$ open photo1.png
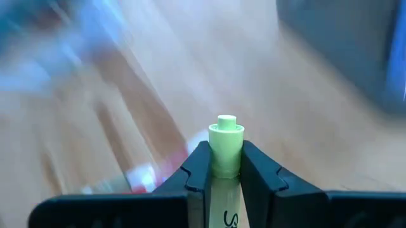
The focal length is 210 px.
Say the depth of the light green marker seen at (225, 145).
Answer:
approximately 9.3 cm
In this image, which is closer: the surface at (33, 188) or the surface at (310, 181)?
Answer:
the surface at (310, 181)
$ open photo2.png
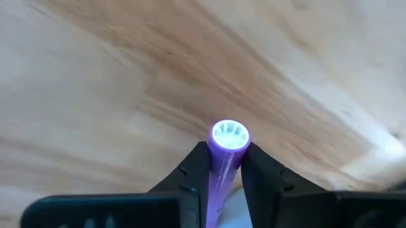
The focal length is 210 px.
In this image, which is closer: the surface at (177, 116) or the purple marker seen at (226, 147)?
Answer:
the purple marker seen at (226, 147)
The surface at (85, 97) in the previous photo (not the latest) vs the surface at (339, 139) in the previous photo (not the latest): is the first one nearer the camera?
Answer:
no
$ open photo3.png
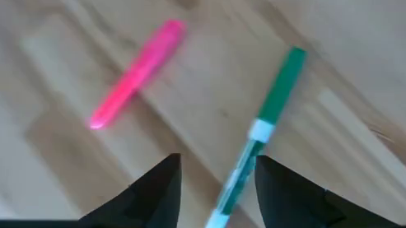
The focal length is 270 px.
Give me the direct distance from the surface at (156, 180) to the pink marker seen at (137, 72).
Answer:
approximately 11.0 cm
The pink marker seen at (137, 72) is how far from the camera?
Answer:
approximately 17.3 cm
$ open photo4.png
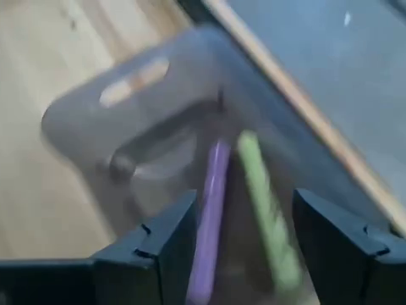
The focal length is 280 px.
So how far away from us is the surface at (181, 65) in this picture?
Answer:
approximately 21.8 cm
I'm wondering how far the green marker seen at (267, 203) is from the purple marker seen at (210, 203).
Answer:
approximately 4.2 cm
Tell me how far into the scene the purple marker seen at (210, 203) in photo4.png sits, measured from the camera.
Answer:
approximately 21.0 cm
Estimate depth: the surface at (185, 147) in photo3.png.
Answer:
approximately 17.1 cm
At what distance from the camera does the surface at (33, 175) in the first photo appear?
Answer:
approximately 27.8 cm
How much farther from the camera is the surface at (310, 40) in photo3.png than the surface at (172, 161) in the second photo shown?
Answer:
2.5 cm
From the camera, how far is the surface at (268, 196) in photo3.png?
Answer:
approximately 8.9 cm
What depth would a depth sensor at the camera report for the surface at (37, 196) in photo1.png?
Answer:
approximately 26.8 cm
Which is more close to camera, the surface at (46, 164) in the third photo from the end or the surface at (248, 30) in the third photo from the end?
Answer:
the surface at (248, 30) in the third photo from the end
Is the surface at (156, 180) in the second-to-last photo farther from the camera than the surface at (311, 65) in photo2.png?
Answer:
no
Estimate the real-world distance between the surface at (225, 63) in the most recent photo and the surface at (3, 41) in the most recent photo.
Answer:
approximately 24.5 cm
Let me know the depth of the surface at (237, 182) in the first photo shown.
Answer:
approximately 9.7 cm
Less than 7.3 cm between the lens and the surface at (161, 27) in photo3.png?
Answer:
no
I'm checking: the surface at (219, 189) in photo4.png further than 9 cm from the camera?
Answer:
yes
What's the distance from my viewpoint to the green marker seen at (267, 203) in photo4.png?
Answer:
approximately 20.7 cm
